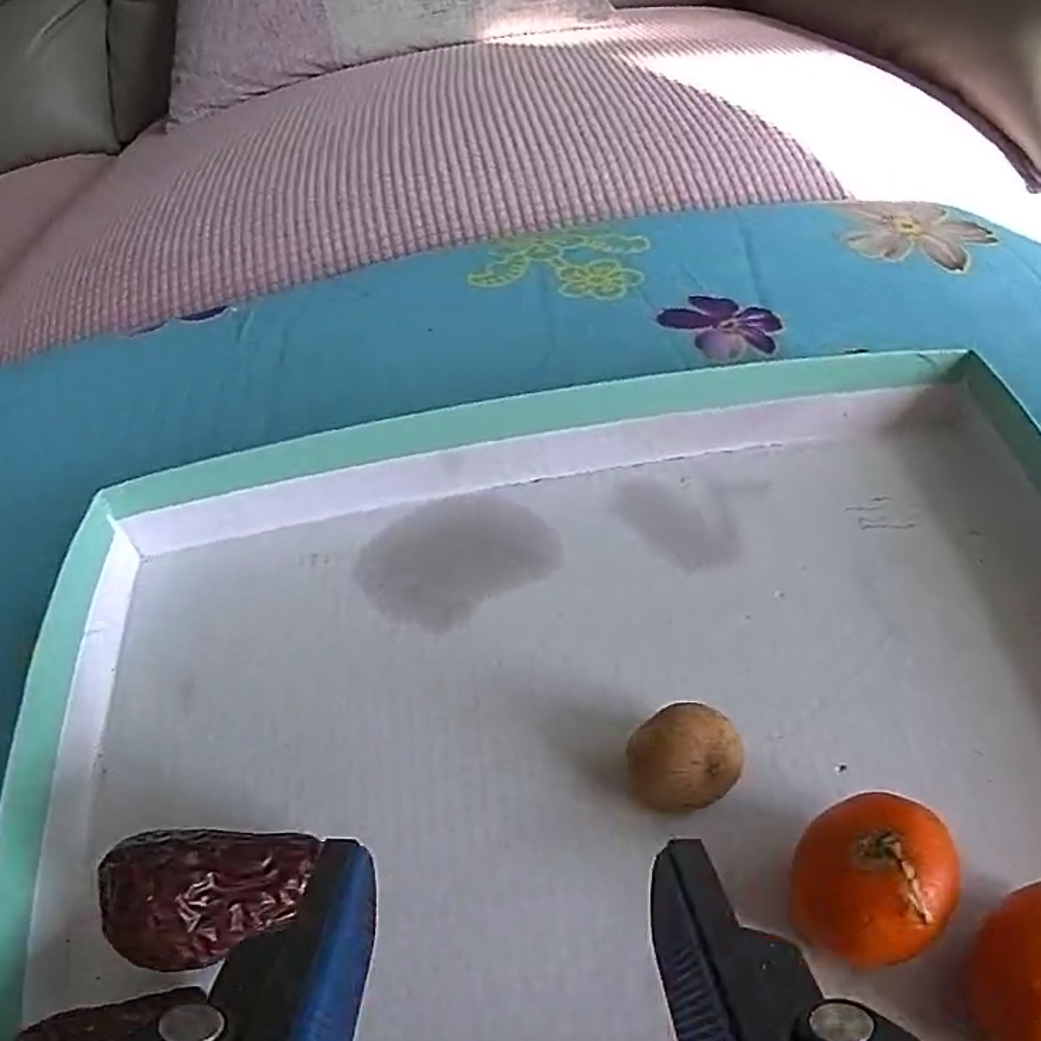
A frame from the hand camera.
Edge to edge, the small tan fruit at pixel (x=686, y=757) spans 27 millimetres.
From the small tan fruit at pixel (x=686, y=757) to the orange at pixel (x=873, y=866) it is 49 millimetres.
